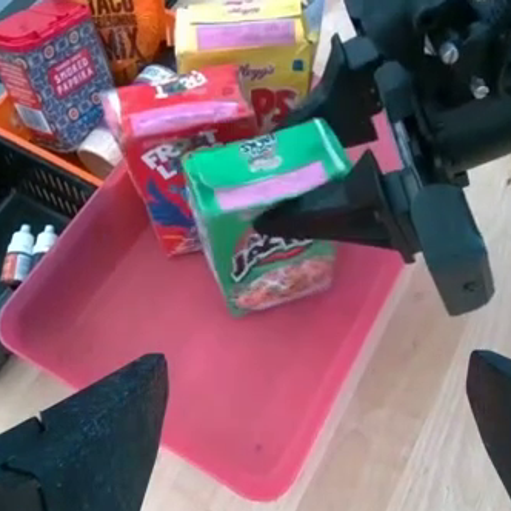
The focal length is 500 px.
Would the pink plastic tray seen at (114,302) mostly fit inside a crop of the image's right half? Answer: No
Pushing the pink plastic tray seen at (114,302) from its right side in the image, would it travel toward the middle or the edge of the photo? Answer: The edge
